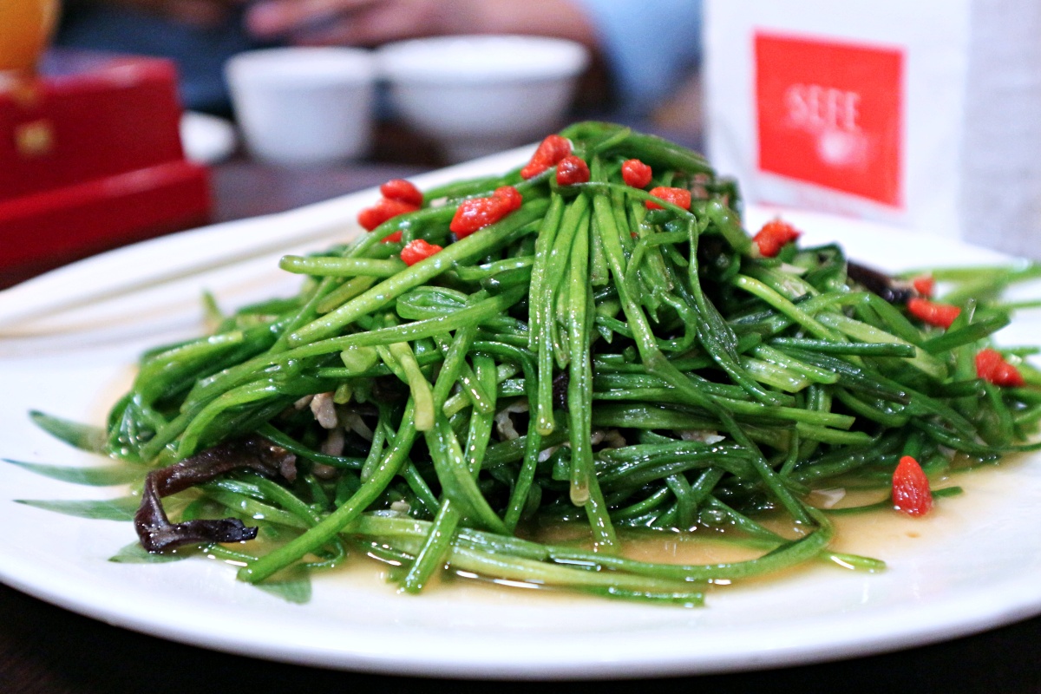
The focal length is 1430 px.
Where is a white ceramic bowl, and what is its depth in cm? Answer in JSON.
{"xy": [481, 88], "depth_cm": 68.2}
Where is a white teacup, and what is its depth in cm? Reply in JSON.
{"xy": [304, 103], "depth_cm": 65.6}
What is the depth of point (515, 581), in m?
0.35
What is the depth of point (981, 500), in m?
0.37
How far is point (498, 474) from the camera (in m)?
0.37
